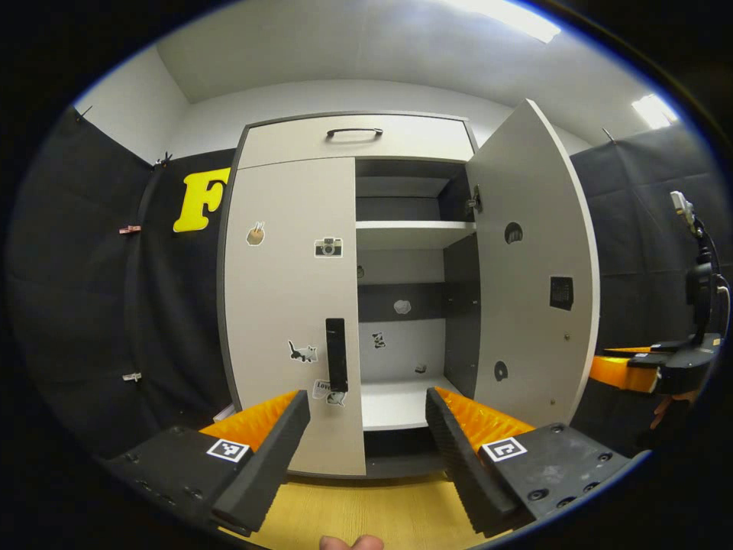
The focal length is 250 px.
pixel (241, 266) camera distance - 0.42 m.
direct distance the black vertical handle at (335, 355)–pixel (522, 364) - 0.29 m.
depth reading for the grey shoe cabinet at (353, 141) - 0.45 m.
